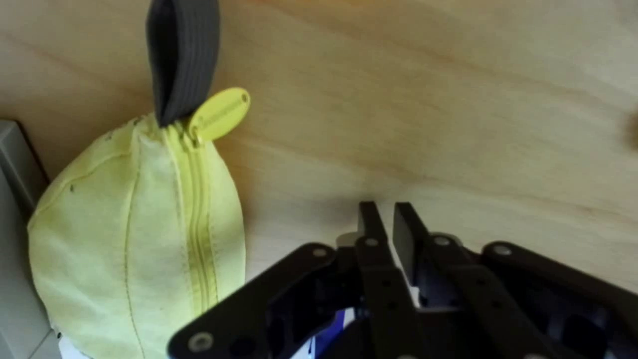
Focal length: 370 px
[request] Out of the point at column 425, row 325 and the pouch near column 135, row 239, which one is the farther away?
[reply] The pouch near column 135, row 239.
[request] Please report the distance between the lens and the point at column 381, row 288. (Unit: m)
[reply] 0.09m.
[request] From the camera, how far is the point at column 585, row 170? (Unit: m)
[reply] 0.16m.
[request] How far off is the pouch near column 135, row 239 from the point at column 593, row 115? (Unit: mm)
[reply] 182mm.
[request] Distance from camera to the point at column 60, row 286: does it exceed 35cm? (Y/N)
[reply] N.
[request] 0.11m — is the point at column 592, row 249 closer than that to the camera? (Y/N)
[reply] N.
